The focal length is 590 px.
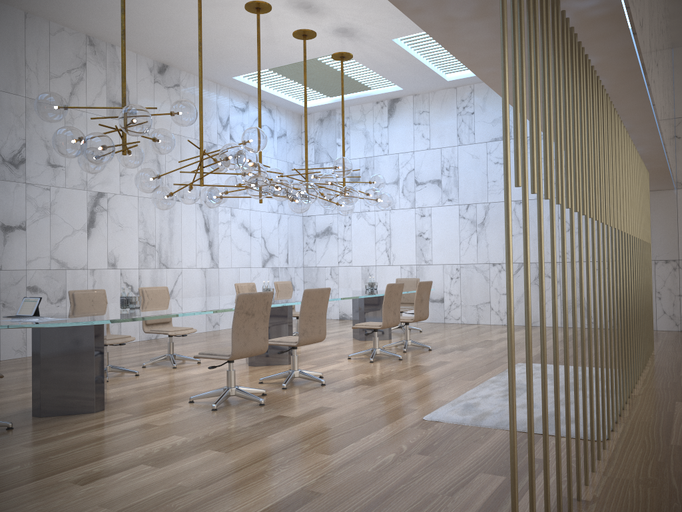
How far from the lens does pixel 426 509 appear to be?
290 centimetres

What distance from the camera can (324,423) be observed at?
455 cm

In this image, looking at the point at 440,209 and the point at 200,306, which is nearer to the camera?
the point at 200,306

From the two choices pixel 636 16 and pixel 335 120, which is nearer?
pixel 636 16

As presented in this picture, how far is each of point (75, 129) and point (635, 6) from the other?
4427mm

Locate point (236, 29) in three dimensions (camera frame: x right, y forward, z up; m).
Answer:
(-1.64, 9.32, 3.58)

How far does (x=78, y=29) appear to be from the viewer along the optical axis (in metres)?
9.24

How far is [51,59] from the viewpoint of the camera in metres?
8.92

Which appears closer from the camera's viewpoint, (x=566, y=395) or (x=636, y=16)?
(x=566, y=395)

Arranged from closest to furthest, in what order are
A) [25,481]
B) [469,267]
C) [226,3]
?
[25,481]
[226,3]
[469,267]

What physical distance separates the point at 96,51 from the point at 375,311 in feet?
20.4

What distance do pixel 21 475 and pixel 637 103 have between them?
17.0ft

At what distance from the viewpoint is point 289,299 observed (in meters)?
7.01

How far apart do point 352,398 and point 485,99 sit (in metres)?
8.63

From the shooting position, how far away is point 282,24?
917 cm

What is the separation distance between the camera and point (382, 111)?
13.4 meters

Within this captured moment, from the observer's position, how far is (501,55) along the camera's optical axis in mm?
1986

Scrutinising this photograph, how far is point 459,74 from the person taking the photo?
39.2 ft

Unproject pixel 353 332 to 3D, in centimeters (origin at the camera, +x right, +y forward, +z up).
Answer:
(21, 1014, -131)

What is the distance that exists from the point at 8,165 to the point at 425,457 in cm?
741

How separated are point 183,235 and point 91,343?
6262 mm

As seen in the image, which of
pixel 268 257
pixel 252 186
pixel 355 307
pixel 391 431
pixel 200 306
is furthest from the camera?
pixel 268 257

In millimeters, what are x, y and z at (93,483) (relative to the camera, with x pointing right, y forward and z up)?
(-1400, 3342, -1283)
